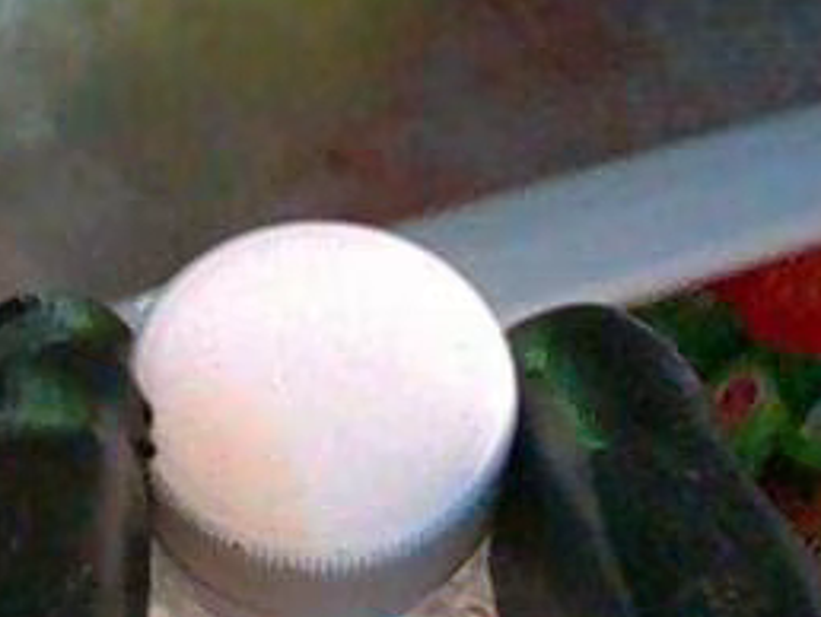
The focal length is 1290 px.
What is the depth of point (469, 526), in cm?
8.7
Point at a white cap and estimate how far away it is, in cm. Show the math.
Position in the image: (322, 367)
Opposite edges: (157, 455), (513, 401)
Apparent size = sqrt((513 - 157)^2 + (455 - 401)^2) = 360 px
True size: about 2.5 cm
Depth = focal length * true size / apparent size = 1290 * 2.5 / 360 = 9.0 cm
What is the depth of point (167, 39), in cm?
34.6
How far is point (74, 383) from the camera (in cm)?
8.8
